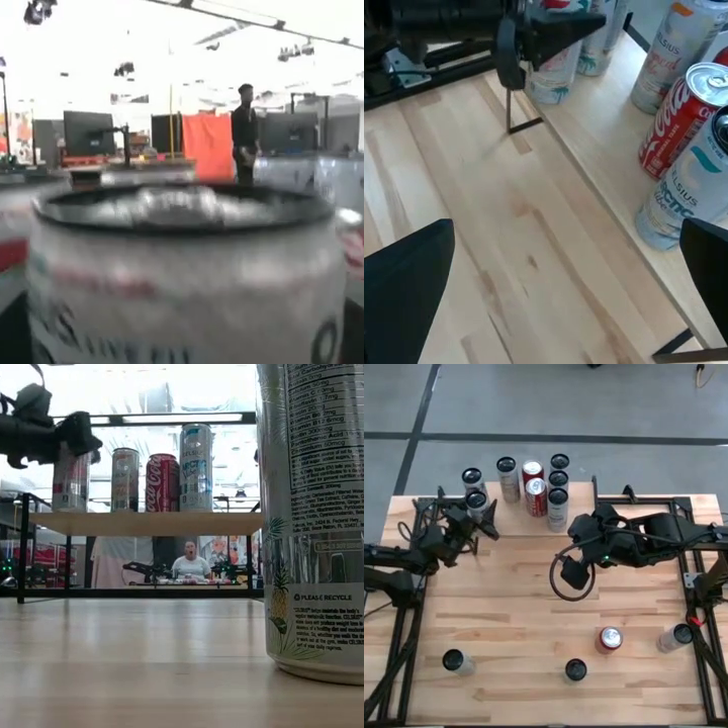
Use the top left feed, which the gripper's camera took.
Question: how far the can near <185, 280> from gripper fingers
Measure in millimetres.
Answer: Approximately 67 millimetres

